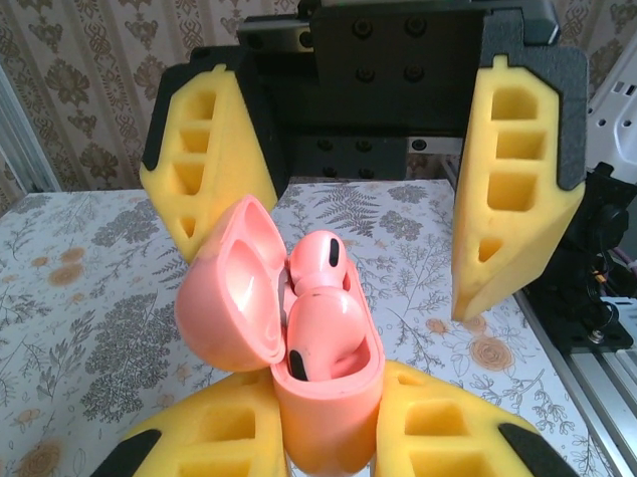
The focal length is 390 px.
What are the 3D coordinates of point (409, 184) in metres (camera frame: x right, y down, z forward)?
(0.149, -0.089, 0.641)

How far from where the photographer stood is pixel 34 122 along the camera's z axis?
0.658 m

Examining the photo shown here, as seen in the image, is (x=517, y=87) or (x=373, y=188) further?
(x=373, y=188)

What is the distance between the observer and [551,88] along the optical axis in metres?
0.095

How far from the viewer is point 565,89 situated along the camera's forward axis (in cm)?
9.4

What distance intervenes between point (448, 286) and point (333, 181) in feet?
0.986

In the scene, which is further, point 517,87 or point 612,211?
point 612,211

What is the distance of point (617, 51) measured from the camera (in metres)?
0.593

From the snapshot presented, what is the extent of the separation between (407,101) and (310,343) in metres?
0.099

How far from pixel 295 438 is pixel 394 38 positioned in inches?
4.44

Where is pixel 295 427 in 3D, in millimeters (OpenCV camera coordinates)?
(-4, 34, 70)

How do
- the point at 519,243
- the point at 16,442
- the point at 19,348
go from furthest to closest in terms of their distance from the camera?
the point at 19,348
the point at 16,442
the point at 519,243

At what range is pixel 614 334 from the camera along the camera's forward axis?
37.2cm

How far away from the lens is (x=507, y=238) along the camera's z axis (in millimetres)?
87

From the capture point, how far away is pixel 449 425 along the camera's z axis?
0.227 ft

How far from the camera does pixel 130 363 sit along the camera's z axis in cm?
37.7

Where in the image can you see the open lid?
(233,299)

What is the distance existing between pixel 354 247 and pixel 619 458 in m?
0.325
